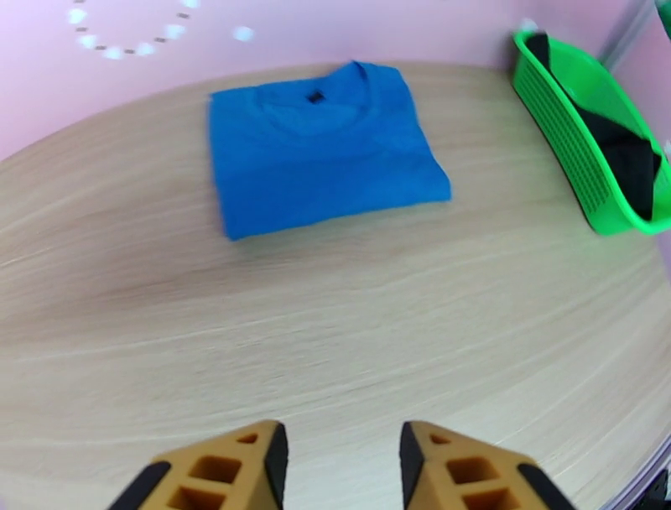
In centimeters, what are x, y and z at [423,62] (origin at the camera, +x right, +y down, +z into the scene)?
(12.9, -31.0, 47.1)

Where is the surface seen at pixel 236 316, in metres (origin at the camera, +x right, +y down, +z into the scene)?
(-0.094, 0.049, 0.306)

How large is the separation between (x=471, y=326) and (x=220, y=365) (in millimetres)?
240

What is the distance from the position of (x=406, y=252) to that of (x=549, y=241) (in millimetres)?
197

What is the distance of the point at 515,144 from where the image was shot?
1.413 feet

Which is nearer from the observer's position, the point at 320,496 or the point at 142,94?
the point at 320,496

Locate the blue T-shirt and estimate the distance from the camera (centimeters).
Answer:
[323,155], 35.3 centimeters

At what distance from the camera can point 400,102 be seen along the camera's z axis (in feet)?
1.273

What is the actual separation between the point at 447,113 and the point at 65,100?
54.1 cm

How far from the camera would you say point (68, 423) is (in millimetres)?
239

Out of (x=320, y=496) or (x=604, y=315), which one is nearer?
(x=320, y=496)

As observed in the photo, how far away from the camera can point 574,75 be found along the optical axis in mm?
481

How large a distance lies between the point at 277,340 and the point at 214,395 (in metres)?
0.077

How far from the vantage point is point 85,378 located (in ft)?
0.855

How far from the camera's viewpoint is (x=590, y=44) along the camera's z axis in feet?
1.439

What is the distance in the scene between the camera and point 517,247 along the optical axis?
1.208ft

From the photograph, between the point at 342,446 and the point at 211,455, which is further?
the point at 342,446

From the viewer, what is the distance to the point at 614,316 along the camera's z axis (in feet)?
1.161
